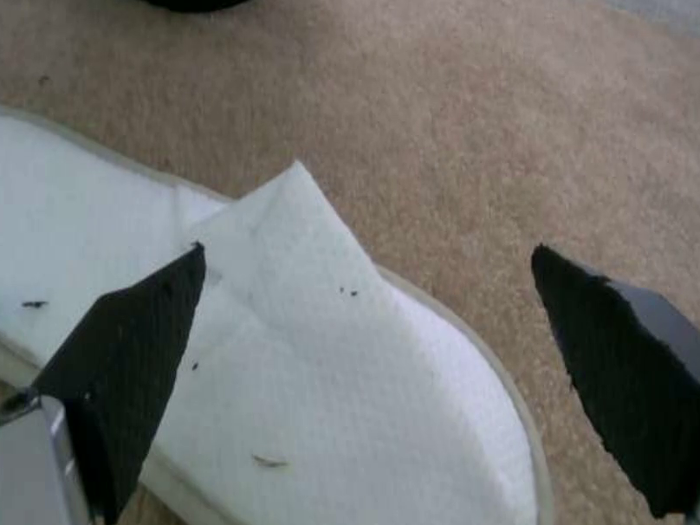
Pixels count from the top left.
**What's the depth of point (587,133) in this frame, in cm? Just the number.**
39.8

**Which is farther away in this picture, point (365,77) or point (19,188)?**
point (365,77)

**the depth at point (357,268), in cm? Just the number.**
15.3

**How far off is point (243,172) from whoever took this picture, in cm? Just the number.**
22.8

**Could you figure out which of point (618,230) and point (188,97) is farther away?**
point (618,230)

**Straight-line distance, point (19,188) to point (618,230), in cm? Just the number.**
37.1

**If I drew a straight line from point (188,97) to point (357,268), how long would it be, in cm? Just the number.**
15.5

